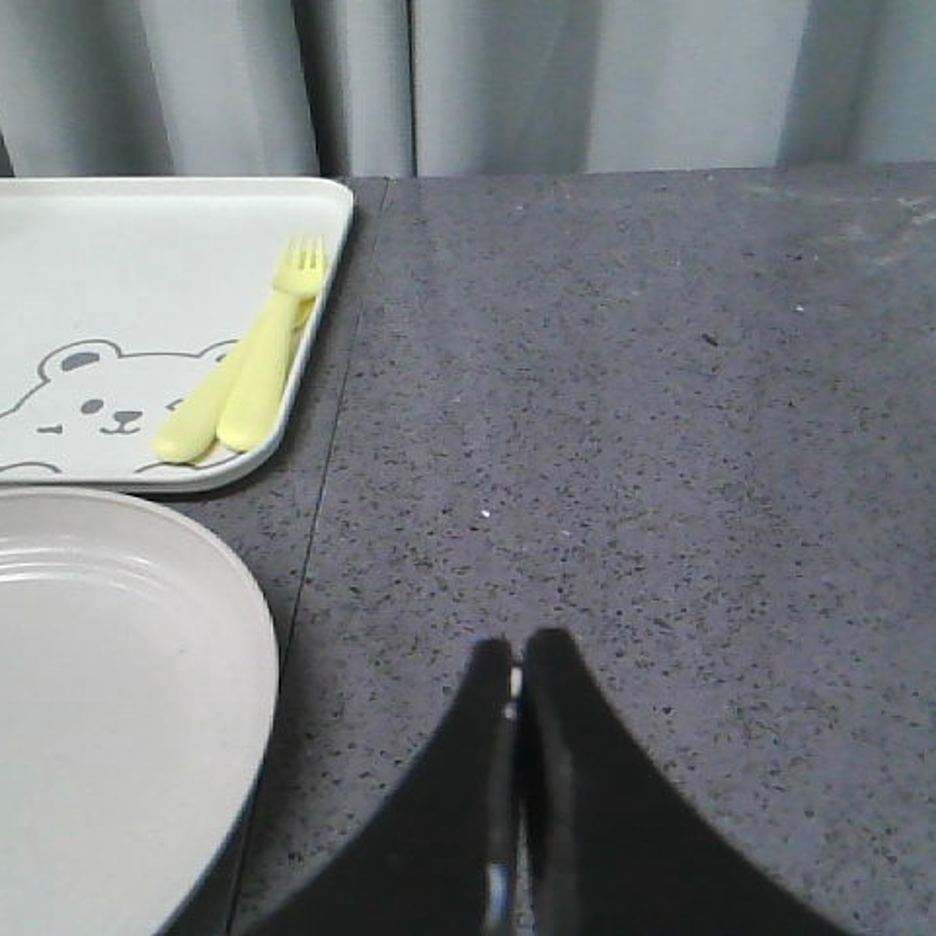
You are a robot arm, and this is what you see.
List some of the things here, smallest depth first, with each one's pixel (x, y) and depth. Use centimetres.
- yellow plastic utensil: [192, 429]; 39.2 cm
- yellow plastic utensil: [250, 410]; 40.0 cm

